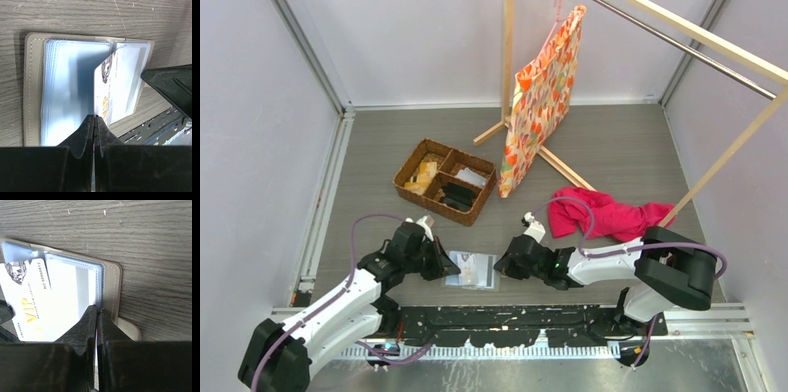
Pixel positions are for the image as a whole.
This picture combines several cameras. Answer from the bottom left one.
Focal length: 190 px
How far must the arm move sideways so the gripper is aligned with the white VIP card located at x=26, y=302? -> left by 69 millimetres
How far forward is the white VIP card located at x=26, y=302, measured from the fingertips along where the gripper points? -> 27 millimetres
